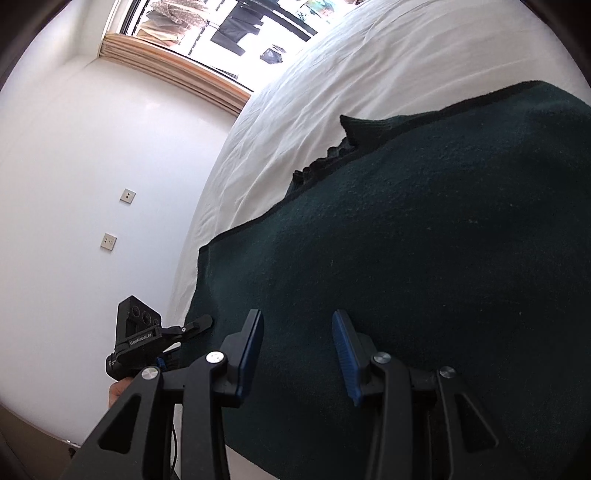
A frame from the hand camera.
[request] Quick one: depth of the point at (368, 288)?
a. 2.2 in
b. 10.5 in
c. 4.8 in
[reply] c
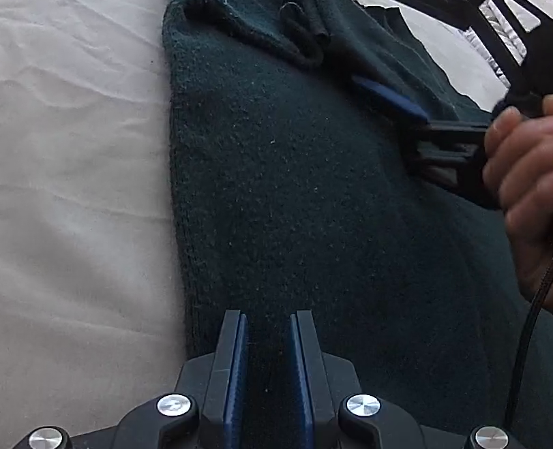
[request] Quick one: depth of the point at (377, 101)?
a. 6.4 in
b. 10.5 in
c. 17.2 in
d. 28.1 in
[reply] b
